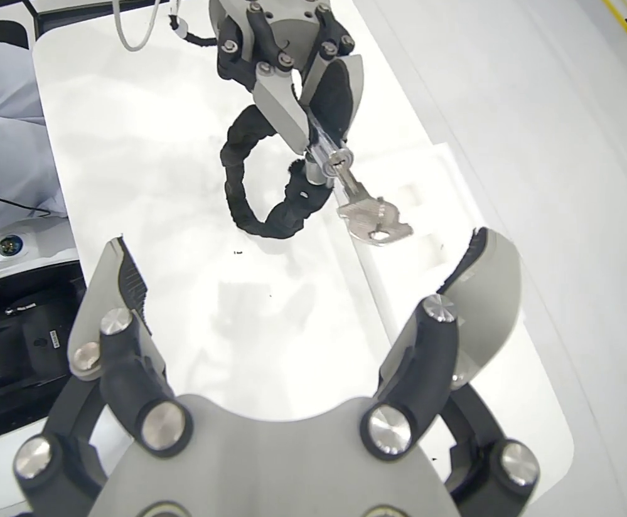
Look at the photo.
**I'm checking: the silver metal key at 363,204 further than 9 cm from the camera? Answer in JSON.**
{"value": true}

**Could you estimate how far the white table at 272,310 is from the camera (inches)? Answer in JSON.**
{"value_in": 17.4}

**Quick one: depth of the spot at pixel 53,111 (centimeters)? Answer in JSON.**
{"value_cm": 39.9}

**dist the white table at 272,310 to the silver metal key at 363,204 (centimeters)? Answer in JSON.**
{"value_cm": 31.8}

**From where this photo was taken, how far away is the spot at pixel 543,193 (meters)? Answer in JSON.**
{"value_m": 1.337}

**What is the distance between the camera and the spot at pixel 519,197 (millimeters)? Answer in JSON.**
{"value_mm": 1304}

